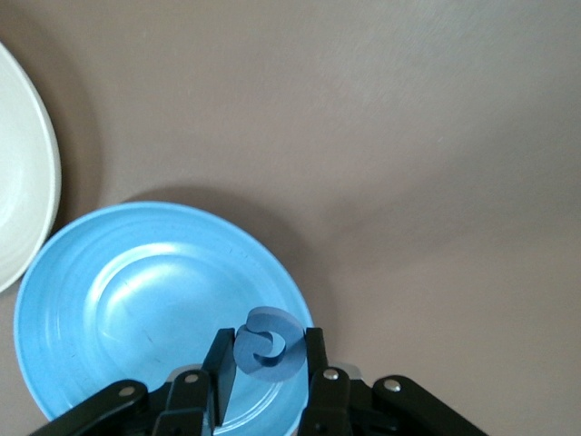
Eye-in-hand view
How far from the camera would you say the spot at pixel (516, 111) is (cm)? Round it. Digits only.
21

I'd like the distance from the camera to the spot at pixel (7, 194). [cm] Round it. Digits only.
23

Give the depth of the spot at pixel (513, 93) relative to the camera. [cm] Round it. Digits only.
20

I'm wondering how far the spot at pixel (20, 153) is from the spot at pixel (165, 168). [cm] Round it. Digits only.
10

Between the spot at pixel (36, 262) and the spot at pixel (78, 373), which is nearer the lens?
spot at pixel (36, 262)

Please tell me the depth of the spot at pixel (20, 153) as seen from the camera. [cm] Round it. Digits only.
23

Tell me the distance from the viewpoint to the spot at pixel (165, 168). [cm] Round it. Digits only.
23

